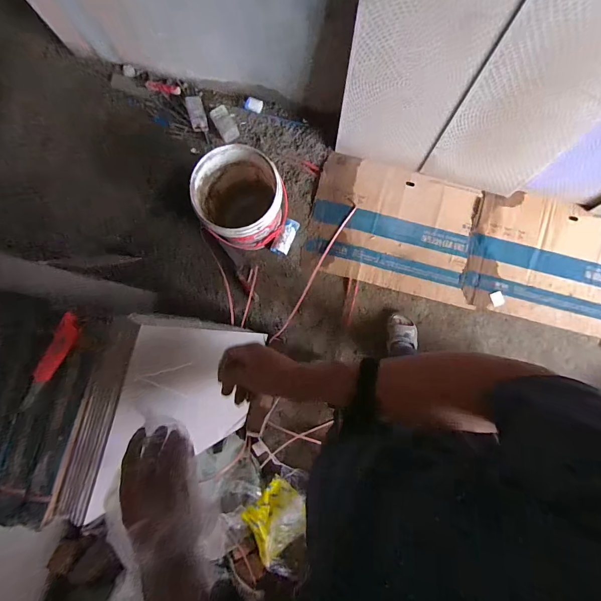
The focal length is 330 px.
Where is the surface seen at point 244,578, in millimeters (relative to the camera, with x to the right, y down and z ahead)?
(-218, 1074, 1266)

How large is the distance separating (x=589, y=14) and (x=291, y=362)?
1.09 meters

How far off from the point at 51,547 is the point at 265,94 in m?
1.90

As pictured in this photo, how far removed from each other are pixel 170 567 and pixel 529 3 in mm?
2043

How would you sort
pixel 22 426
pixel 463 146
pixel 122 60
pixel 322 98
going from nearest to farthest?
pixel 22 426, pixel 463 146, pixel 322 98, pixel 122 60

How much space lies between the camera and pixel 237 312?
58.64 inches

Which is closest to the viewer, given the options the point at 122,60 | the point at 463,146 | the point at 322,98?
the point at 463,146

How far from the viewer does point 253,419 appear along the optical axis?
1358 millimetres

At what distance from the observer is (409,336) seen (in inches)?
51.38

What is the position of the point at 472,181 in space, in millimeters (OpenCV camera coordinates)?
(725, -499, 1377)

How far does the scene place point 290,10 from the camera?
121.4cm

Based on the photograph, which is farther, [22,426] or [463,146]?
[463,146]

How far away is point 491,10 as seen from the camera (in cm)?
82.0

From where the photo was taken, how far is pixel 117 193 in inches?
55.70

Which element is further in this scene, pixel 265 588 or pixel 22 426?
pixel 265 588

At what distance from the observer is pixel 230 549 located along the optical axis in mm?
1253

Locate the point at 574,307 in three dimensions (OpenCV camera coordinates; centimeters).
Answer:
(112.3, 2.8, 134.0)

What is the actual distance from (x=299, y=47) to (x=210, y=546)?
1.97m

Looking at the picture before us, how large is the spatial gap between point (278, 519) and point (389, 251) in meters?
1.17

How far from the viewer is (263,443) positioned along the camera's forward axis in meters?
1.36

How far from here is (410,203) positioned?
1.42m

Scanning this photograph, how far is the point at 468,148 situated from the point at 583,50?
40.7 centimetres

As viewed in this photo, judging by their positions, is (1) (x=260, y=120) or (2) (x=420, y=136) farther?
(1) (x=260, y=120)
